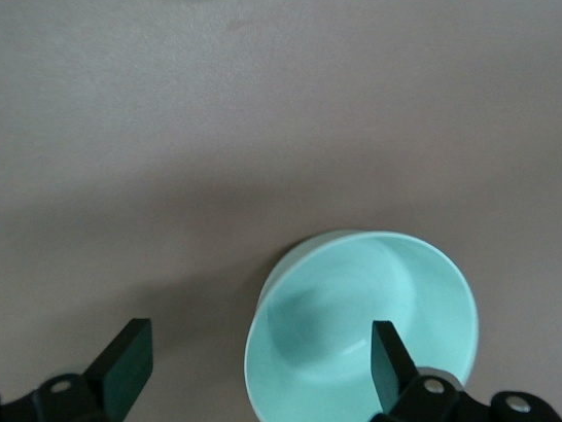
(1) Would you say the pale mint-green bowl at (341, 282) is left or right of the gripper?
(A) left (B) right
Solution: B
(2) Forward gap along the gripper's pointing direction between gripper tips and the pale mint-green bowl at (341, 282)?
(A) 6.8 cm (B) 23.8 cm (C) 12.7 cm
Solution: A
